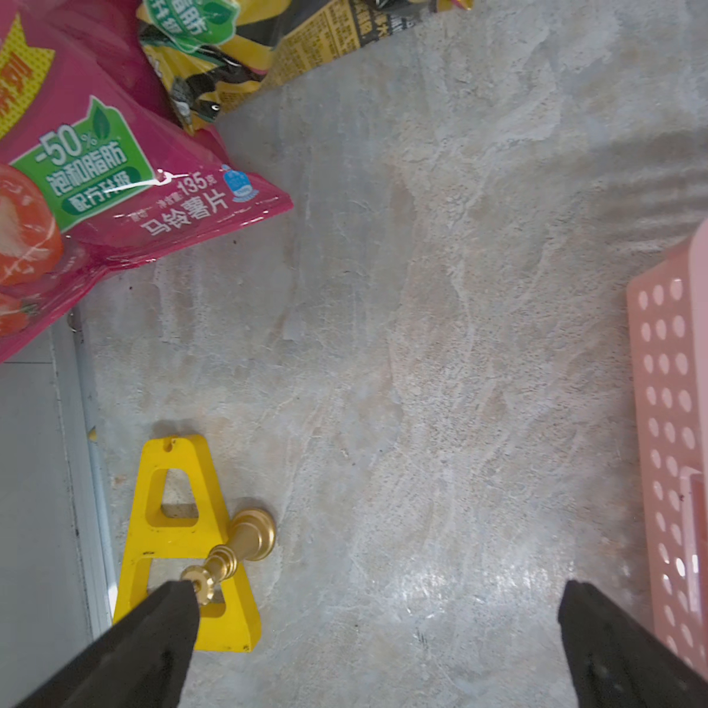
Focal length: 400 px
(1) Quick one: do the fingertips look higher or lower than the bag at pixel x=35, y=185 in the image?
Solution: Lower
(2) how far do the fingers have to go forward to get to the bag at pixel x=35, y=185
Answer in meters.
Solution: 0.141
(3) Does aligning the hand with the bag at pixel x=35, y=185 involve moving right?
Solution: No
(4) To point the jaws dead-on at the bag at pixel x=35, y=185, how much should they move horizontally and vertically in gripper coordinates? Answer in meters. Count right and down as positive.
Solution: (-0.163, -0.075)
